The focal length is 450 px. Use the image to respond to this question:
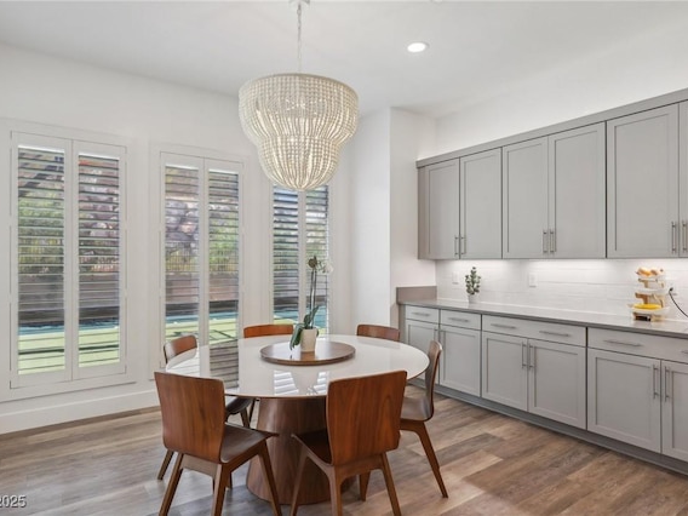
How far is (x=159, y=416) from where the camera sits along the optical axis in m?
3.75

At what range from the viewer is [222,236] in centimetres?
428

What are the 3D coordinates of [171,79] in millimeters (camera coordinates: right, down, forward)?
(-1549, -1602, 4012)

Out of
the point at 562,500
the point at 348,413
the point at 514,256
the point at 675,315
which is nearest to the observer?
the point at 348,413

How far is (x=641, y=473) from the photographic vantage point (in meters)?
2.76

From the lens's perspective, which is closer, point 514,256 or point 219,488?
point 219,488

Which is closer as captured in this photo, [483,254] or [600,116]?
[600,116]

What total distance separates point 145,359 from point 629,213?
13.3 feet

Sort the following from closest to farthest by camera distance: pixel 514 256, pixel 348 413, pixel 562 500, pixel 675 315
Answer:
pixel 348 413, pixel 562 500, pixel 675 315, pixel 514 256

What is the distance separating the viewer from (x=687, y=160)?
2.89m

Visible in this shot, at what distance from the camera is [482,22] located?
305 cm

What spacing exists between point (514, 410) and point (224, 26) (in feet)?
12.1

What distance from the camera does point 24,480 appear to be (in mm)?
2675

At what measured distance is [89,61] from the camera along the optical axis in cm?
365

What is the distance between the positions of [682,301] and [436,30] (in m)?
2.59

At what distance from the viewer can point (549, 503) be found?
2429 mm

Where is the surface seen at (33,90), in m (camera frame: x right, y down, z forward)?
(-2.43, -1.31, 3.50)

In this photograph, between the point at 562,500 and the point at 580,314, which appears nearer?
the point at 562,500

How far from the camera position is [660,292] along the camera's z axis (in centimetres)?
312

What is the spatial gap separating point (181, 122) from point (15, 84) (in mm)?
1243

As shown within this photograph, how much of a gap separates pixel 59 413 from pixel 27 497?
118 centimetres

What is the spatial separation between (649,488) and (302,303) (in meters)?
3.25

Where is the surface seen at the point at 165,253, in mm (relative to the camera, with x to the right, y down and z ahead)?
(-1606, -38, 4020)
